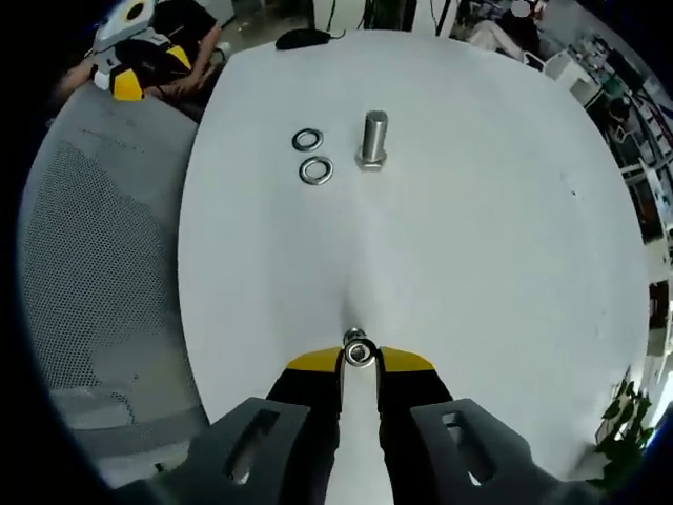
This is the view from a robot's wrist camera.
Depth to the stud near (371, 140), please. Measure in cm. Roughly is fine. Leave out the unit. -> 18
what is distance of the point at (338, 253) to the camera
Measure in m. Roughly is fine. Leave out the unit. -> 0.20
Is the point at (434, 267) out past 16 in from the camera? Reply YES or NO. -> NO
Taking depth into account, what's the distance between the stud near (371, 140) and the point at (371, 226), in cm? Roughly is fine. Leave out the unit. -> 8
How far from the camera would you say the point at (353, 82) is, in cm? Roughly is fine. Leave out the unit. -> 26
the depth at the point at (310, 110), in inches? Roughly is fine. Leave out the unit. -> 10
